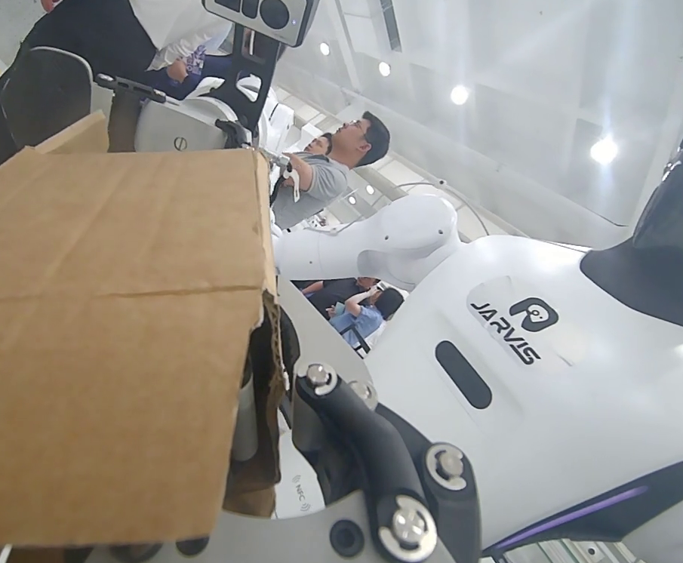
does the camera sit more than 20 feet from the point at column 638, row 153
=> No.
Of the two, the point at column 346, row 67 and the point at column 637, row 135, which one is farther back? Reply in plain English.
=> The more distant is the point at column 346, row 67.
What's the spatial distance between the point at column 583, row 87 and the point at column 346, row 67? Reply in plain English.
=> Around 11.6 feet.
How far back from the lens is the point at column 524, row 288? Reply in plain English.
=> Estimated at 1.1 feet.
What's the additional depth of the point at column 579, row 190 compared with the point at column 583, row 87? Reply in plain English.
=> by 2.3 feet
